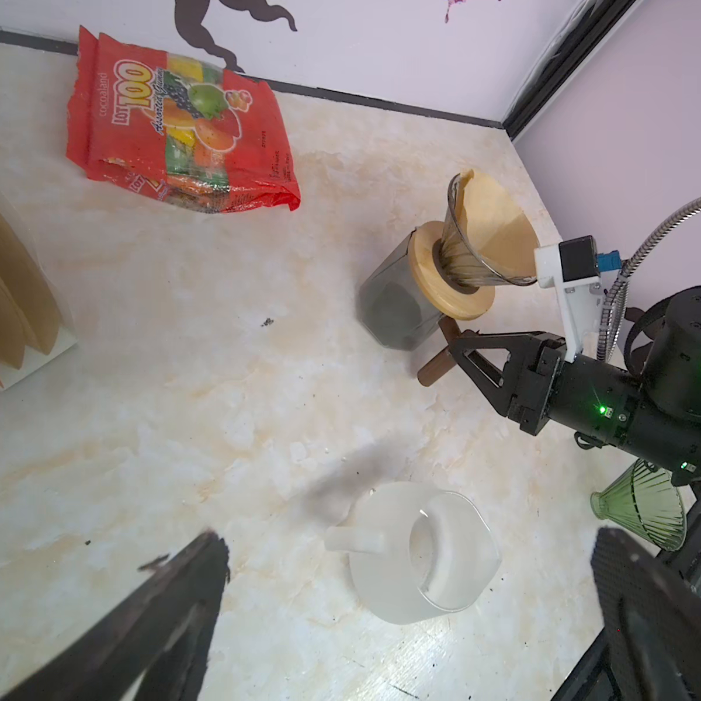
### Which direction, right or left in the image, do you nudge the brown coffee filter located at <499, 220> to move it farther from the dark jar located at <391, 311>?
right

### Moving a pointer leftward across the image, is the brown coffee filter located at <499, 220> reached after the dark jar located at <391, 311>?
no

